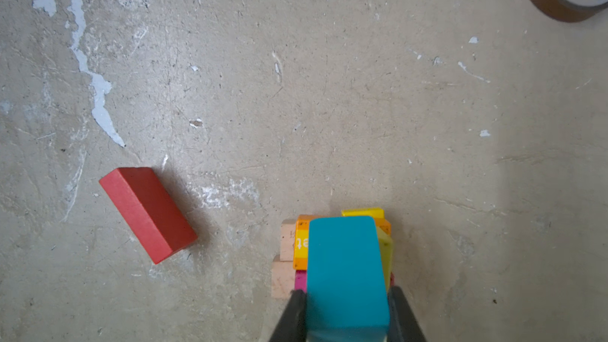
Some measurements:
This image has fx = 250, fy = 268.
If a cord tied at the lens exactly reached the teal block at [348, 309], would it be too short for the red block at [133, 187]?
Answer: Yes.
Using a camera frame where z increases straight out from the lens, is the z value of the red block at [133, 187] smaller than that of the teal block at [348, 309]?
Answer: No.
Suppose a half-photo thumbnail must include the red block at [133, 187]. Which half, right or left, should it show?
Answer: Left.
If the red block at [133, 187] tows the teal block at [348, 309] behind it, which way is the pair heading in the image, right or left?
Answer: Left.
